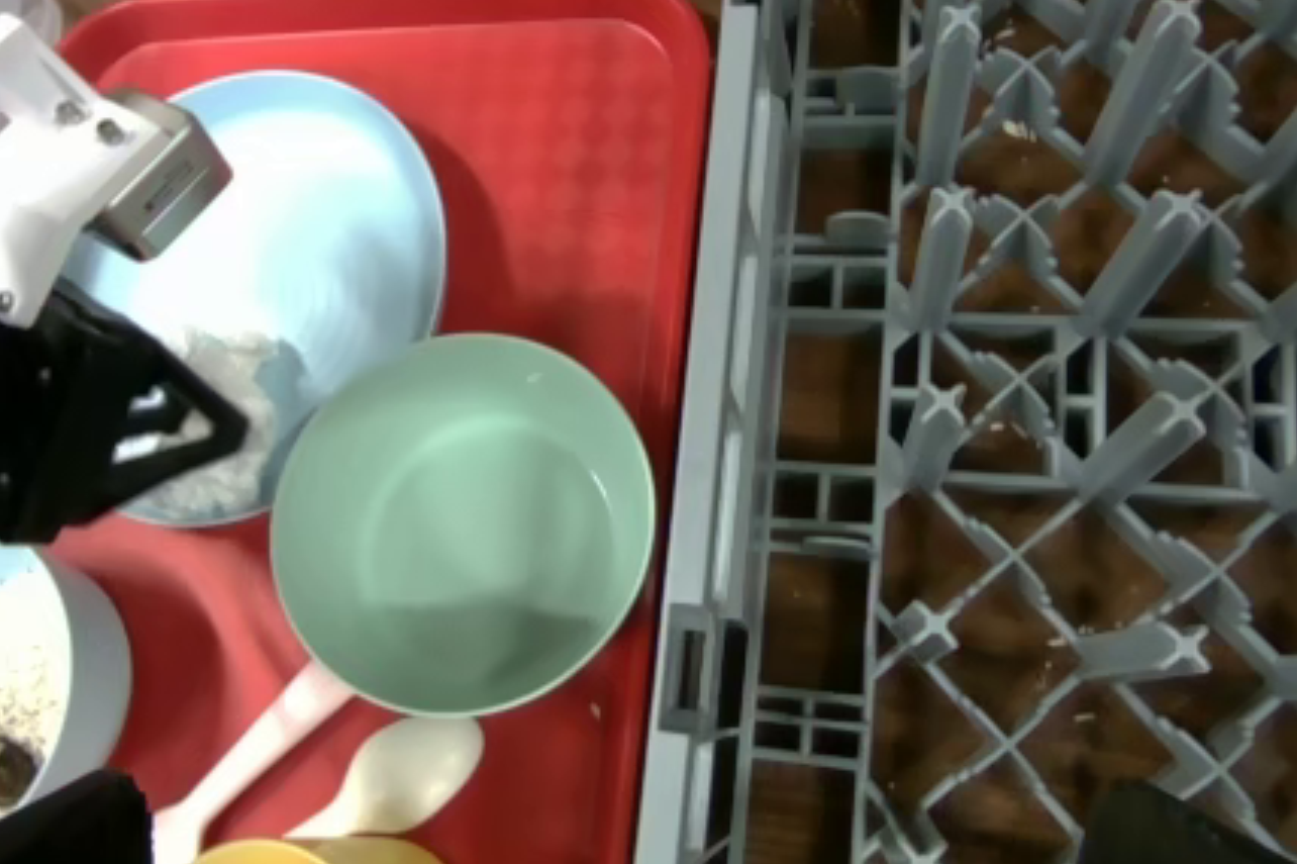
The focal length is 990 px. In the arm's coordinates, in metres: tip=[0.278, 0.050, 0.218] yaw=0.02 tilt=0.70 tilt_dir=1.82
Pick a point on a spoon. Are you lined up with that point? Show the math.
Spoon: at (419, 756)
Spot straight below the gripper: (754, 745)
Error right in the picture ≈ -0.113 m
Error up in the picture ≈ -0.006 m
Picture right, in the arm's axes = (cos(yaw), sin(yaw)) = (cos(0.02), sin(0.02)) = (1.000, 0.020)
Picture up, in the arm's axes = (-sin(yaw), cos(yaw)) = (-0.020, 1.000)
Move = error right × picture right + error up × picture up = -0.113 × (1.000, 0.020) + (-0.006) × (-0.020, 1.000) = (-0.113, -0.008) m
Target = tip + move = (0.278, 0.050) + (-0.113, -0.008) = (0.165, 0.042) m
Distance to move = √((-0.113)² + (-0.008)²) = 0.113 m
Lined up (within 0.02 m)? 0.113 ≥ 0.02, so no
